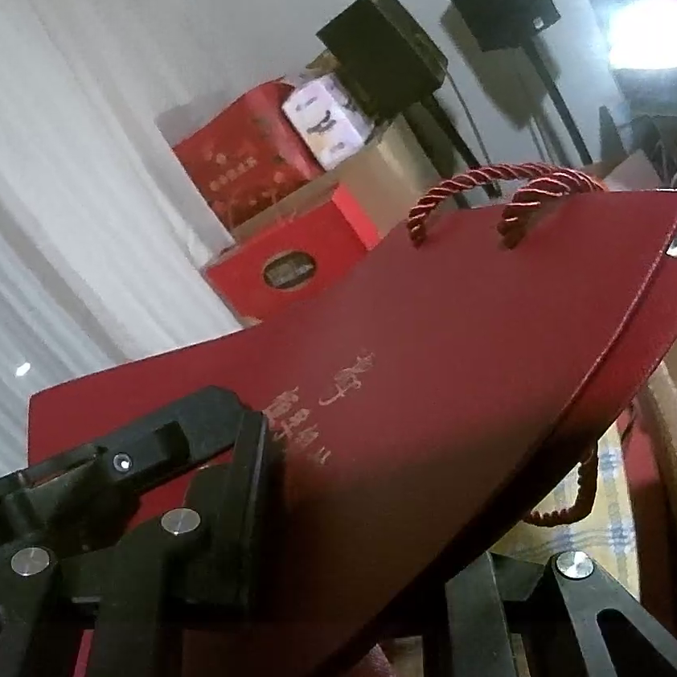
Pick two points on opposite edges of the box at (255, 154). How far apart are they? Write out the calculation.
Physical size ≈ 21.2 cm
Edge pixels: (225, 108), (283, 197)
Apparent size = sqrt((283 - 225)^2 + (197 - 108)^2) = 106 px
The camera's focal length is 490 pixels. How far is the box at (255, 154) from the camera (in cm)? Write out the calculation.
Distance from the camera = focal length * physical size / apparent size = 490 * 21.2 / 106 = 98.0 cm
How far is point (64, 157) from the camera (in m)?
0.767
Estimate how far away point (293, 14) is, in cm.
113.7
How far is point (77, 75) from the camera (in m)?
0.852
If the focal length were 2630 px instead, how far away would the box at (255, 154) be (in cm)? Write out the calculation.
Distance from the camera = focal length * physical size / apparent size = 2630 * 21.2 / 106 = 526.0 cm
